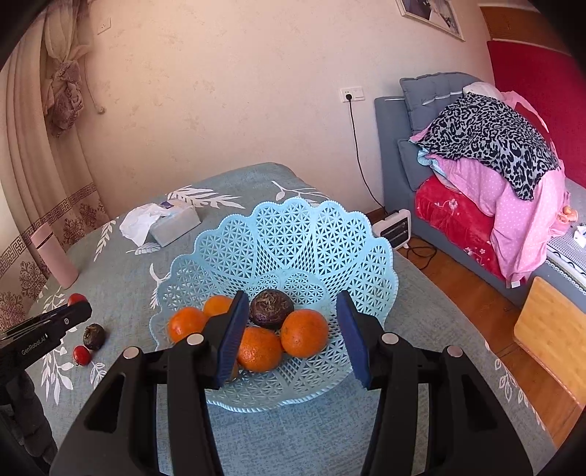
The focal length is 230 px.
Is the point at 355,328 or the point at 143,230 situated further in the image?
the point at 143,230

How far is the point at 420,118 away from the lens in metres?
1.09

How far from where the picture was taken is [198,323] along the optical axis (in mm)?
155

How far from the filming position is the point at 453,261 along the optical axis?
1071mm

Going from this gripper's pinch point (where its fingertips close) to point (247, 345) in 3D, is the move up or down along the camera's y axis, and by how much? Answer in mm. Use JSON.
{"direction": "down", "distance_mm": 39}

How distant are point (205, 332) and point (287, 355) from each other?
0.10 metres

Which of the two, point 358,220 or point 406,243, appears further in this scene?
point 406,243

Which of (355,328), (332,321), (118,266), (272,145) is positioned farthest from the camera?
(272,145)

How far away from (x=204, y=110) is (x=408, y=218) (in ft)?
4.18

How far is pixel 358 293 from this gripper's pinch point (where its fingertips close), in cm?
7.6

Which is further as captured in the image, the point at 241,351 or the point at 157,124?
the point at 157,124

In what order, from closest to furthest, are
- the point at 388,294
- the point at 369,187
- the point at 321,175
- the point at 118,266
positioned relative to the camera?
the point at 388,294 → the point at 118,266 → the point at 321,175 → the point at 369,187

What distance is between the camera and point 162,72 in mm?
733

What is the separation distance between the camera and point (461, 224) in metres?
0.91

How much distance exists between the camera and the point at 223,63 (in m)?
0.82

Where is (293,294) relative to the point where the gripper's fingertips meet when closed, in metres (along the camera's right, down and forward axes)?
(0.002, 0.017, 0.088)

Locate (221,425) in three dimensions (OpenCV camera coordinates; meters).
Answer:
(-0.053, 0.142, 0.124)

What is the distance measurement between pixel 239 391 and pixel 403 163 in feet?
4.67

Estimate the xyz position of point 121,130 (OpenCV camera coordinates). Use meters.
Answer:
(-0.838, -0.547, 0.783)

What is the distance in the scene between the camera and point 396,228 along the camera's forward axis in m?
1.21

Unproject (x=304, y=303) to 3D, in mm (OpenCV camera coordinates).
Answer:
(14, 59, 206)

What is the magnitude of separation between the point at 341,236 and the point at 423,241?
1.33 m

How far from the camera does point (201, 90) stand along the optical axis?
857mm

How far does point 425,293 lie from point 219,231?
0.752 ft

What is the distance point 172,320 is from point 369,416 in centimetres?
16.4

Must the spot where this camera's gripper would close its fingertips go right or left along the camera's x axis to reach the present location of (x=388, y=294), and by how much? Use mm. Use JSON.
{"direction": "right", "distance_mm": 64}

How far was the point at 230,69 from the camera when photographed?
0.85 metres
